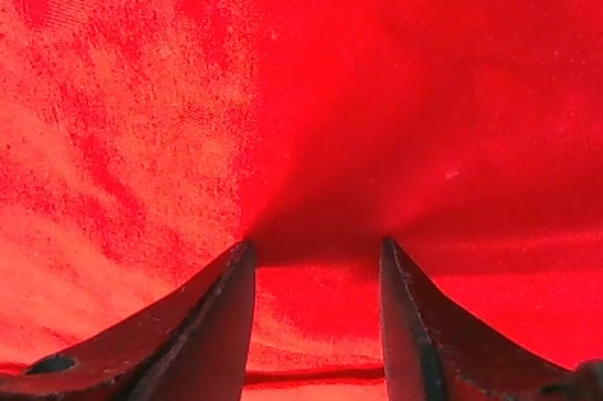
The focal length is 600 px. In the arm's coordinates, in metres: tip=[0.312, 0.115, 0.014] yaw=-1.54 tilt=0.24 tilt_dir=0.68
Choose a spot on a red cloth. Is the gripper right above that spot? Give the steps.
Red cloth: at (96, 93)
Going straight down, the gripper lands at: (314, 256)
Gap right in the picture: about -0.046 m
Gap up in the picture: about 0.044 m
Picture right, in the arm's axes = (cos(yaw), sin(yaw)) = (cos(-1.54), sin(-1.54)) = (0.031, -1.000)
Picture up, in the arm's axes = (-sin(yaw), cos(yaw)) = (1.000, 0.031)
Move = gap right * picture right + gap up * picture up = -0.046 * (0.031, -1.000) + 0.044 * (1.000, 0.031) = (0.043, 0.047) m
New position = tip + move = (0.312, 0.115) + (0.043, 0.047) = (0.355, 0.162) m
Distance to move = sqrt(0.043^2 + 0.047^2) = 0.064 m
Lined up (within 0.02 m)? 0.064 >= 0.02, so no
